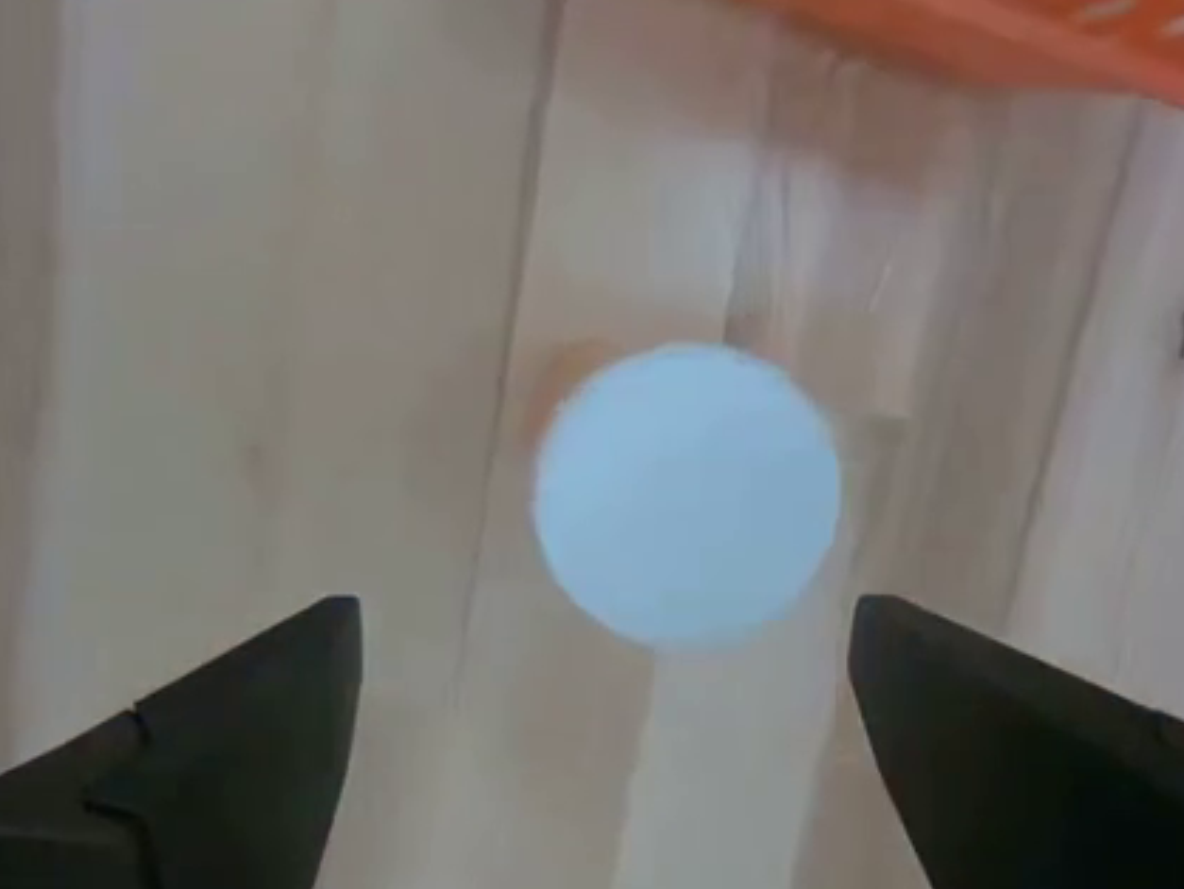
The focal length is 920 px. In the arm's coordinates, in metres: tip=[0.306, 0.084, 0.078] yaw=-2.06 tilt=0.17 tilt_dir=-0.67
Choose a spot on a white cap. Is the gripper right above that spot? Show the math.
White cap: at (689, 491)
Going straight down, the gripper lands at: (588, 569)
Error right in the image ≈ 0.014 m
Error up in the image ≈ 0.011 m
Image right, in the arm's axes = (cos(yaw), sin(yaw)) = (cos(-2.06), sin(-2.06)) = (-0.470, -0.883)
Image up, in the arm's axes = (-sin(yaw), cos(yaw)) = (0.883, -0.470)
Move = error right * image right + error up * image up = 0.014 * (-0.470, -0.883) + 0.011 * (0.883, -0.470) = (0.003, -0.018) m
Target = tip + move = (0.306, 0.084) + (0.003, -0.018) = (0.309, 0.066) m
Distance to move = sqrt(0.003^2 + (-0.018)^2) = 0.018 m
Lined up (within 0.02 m)? 0.018 < 0.02, so yes
